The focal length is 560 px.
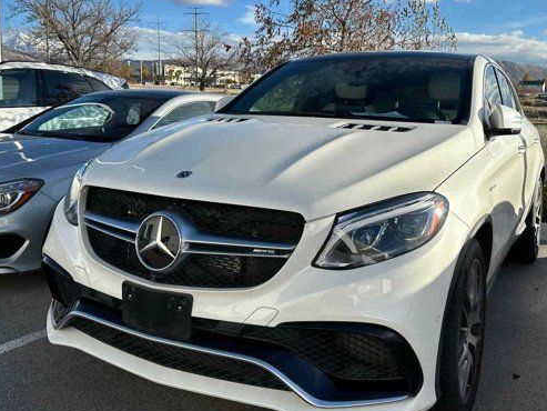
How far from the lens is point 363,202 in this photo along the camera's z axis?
6.69 ft

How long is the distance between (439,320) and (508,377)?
1.16m

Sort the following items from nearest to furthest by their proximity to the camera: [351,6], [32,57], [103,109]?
[103,109], [351,6], [32,57]

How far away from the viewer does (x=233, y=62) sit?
429 inches

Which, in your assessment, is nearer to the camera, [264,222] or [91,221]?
[264,222]

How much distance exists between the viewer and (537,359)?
3.11 meters

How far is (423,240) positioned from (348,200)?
0.31m

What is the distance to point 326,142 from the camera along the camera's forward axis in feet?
8.42

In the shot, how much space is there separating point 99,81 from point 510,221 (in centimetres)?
610

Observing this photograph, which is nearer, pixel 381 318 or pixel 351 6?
pixel 381 318

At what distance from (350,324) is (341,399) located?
0.88 ft

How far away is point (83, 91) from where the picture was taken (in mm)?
7606

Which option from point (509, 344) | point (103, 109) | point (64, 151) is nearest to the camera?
point (509, 344)

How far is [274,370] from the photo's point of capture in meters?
1.97

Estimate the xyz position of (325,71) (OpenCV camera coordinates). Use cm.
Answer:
(36, -92, 379)

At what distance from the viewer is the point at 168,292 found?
2144 millimetres

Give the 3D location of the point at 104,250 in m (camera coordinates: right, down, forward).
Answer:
(-0.72, 0.19, 2.42)

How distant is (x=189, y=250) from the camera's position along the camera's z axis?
2.12 meters

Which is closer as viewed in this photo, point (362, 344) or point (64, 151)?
point (362, 344)

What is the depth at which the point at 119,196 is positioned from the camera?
2395 millimetres

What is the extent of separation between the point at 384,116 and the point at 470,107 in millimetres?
477

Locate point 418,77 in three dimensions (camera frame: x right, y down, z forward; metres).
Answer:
(0.90, -0.79, 3.39)

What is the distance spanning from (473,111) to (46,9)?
77.3ft
